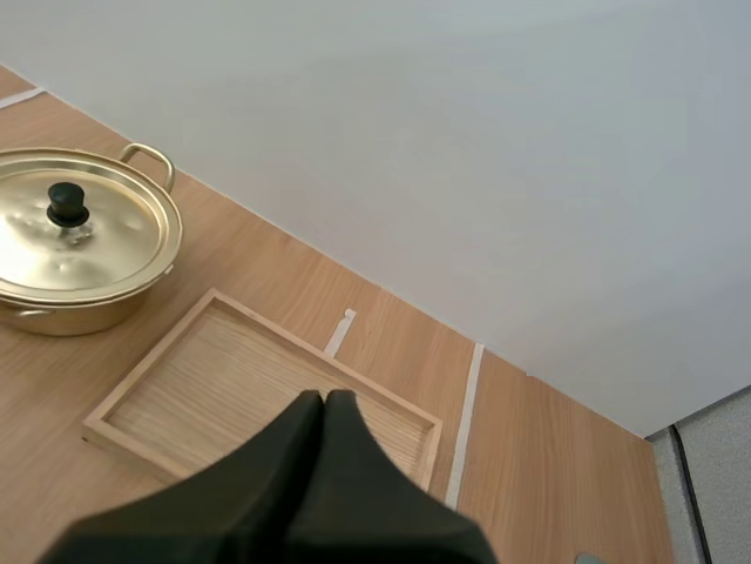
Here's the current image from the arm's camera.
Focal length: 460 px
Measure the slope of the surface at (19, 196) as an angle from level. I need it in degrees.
about 12 deg

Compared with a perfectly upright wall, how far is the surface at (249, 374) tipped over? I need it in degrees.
about 90 deg

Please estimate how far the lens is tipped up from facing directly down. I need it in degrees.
about 48 deg

